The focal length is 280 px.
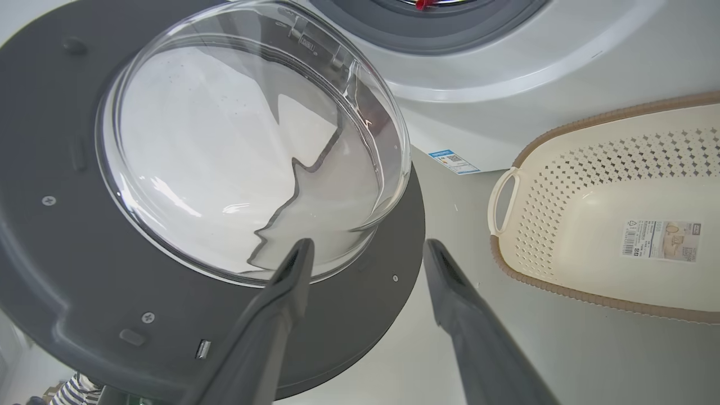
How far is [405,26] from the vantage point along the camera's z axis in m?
0.391

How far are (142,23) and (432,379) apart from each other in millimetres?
708

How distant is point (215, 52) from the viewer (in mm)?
267

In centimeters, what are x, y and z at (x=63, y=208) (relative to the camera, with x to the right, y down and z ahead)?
(-21.0, -1.3, 18.5)

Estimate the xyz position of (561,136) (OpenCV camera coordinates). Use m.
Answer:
(0.301, -0.135, 0.401)

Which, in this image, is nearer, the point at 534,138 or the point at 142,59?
the point at 142,59

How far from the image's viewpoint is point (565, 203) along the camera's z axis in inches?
18.94

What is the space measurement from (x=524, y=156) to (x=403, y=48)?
25.1 cm

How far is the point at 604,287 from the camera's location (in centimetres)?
40.0

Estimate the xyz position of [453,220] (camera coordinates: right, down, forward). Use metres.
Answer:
(0.244, -0.015, 0.720)

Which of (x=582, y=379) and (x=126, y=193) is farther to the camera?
(x=582, y=379)

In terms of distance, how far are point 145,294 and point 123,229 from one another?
0.053 metres

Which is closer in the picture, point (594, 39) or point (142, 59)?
point (142, 59)

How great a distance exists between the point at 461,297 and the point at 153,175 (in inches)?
9.92

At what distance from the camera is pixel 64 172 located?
19.2 centimetres

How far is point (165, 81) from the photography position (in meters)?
0.240

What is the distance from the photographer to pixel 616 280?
0.391m

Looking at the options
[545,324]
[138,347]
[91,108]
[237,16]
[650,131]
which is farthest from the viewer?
[545,324]

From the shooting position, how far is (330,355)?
0.265m

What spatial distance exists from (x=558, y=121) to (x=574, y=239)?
20.3 cm

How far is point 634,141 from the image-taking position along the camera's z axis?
35.4 cm

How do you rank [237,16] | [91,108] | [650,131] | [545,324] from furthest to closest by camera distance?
[545,324] > [650,131] > [237,16] > [91,108]

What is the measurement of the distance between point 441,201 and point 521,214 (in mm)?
339
